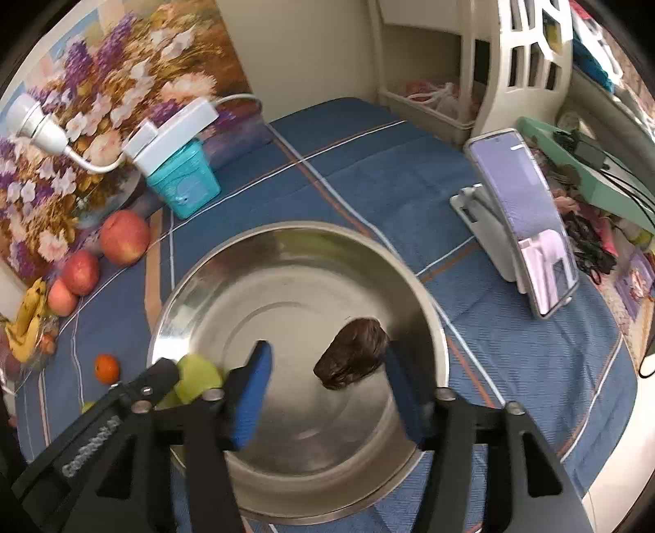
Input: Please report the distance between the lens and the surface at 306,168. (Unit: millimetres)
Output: 298 mm
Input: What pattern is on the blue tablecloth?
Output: Stripes
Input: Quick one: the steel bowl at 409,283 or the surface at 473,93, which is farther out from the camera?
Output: the surface at 473,93
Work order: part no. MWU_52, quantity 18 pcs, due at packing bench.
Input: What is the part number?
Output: The part number is MWU_52.
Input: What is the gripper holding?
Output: The gripper isn't holding anything; its jaws are open above the bowl.
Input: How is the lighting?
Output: Bright and fairly even
